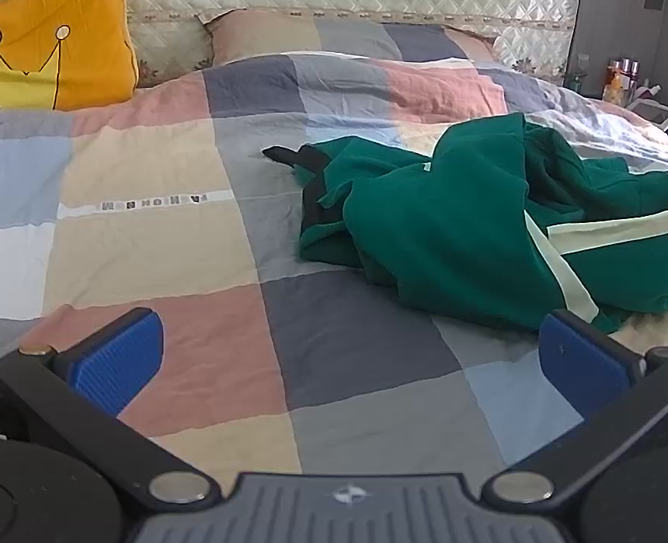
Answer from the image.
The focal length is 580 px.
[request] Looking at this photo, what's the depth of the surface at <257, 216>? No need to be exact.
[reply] 753 millimetres
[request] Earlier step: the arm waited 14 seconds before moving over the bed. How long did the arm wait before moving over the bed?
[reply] 14 seconds
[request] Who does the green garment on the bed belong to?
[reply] Can't tell from the photo
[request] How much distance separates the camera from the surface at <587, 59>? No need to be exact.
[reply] 1578 millimetres
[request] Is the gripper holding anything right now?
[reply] No, its jaws are open and there is nothing between them.
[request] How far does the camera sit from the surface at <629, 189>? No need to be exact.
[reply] 607 millimetres
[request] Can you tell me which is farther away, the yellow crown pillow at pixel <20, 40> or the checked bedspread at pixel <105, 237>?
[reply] the yellow crown pillow
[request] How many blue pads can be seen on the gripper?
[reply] Two
